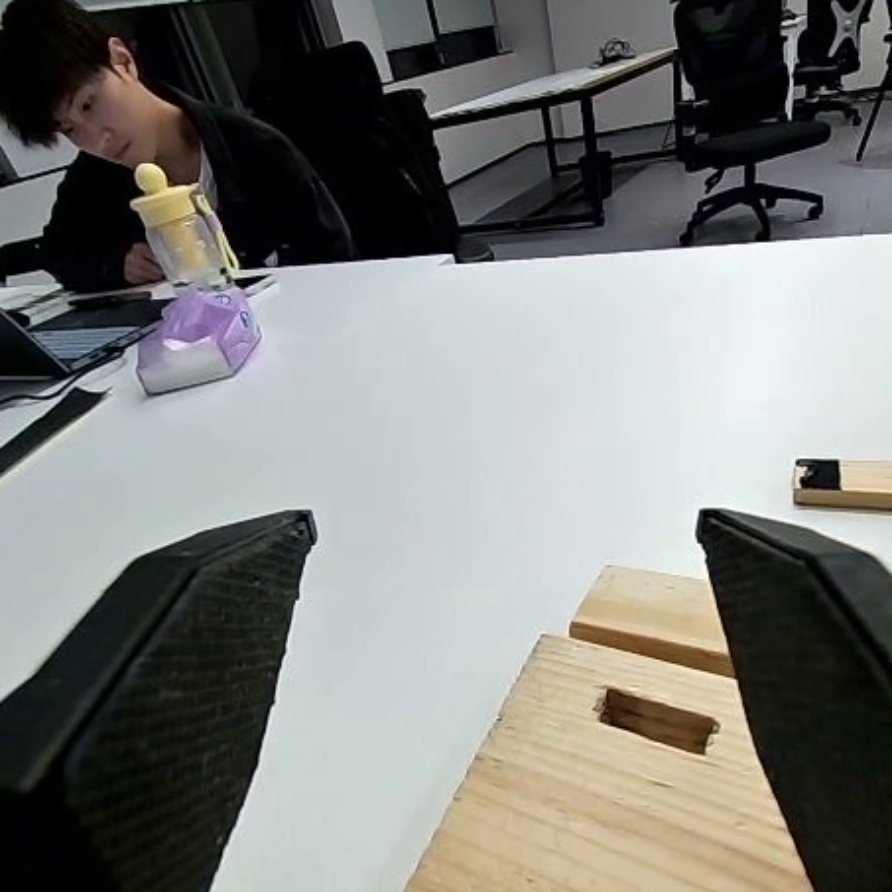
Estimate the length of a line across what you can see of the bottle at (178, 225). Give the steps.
True span ~ 8.6 cm
Edge pixels: (147, 240), (211, 210)
Span in the image = sqrt((211 - 147)**2 + (240 - 210)**2) = 71 px
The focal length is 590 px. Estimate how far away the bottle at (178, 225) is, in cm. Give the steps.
Depth = focal length * true span / span in the image = 590 * 8.6 / 71 = 71.5 cm
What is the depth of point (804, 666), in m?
0.069
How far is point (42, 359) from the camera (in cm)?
69.8
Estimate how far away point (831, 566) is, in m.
0.069
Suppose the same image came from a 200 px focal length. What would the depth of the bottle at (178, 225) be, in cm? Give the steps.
Depth = focal length * true span / span in the image = 200 * 8.6 / 71 = 24.2 cm
